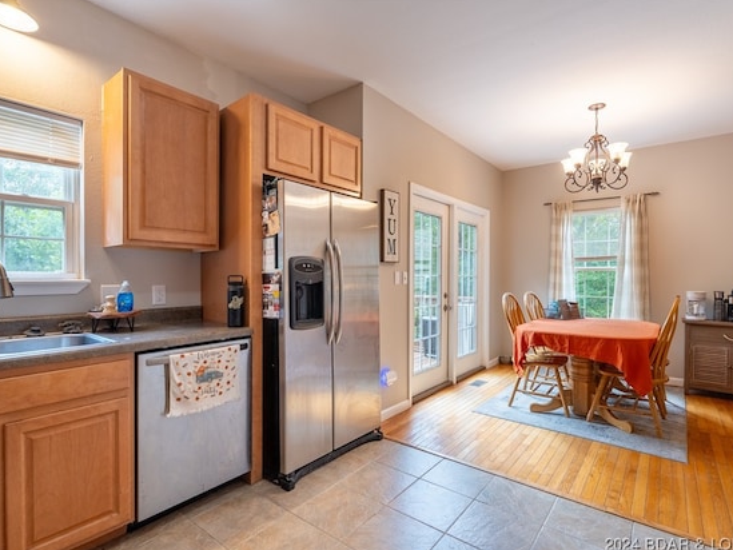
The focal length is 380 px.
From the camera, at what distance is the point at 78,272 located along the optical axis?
211cm

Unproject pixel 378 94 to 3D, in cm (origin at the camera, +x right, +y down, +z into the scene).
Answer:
(10, -149, 316)

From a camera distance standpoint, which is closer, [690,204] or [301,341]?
[301,341]

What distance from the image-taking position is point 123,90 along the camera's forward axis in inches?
79.1

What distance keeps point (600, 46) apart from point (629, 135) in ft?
6.69

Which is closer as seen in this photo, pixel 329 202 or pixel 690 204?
pixel 329 202

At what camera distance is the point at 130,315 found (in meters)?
2.10

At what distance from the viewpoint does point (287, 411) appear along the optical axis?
7.24ft

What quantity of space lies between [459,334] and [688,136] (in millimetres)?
3223

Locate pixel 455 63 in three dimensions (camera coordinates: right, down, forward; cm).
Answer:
(63, -150, 271)

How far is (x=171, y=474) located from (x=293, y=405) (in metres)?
0.67

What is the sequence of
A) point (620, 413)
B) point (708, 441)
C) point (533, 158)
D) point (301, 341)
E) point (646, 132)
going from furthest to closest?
point (533, 158), point (646, 132), point (620, 413), point (708, 441), point (301, 341)

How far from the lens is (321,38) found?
8.01 ft

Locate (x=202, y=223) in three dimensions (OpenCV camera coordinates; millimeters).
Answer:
(-985, -308, 2301)

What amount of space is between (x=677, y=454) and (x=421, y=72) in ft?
10.5

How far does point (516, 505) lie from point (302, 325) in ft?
4.98

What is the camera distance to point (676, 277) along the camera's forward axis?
4.25 meters

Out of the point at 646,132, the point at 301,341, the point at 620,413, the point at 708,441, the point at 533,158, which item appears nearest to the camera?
the point at 301,341

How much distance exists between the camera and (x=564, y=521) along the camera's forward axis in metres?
1.89

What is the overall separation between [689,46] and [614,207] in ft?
7.88

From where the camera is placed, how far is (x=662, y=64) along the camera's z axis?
106 inches

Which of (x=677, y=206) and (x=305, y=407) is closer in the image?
(x=305, y=407)

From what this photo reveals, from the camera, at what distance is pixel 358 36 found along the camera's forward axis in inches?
95.3
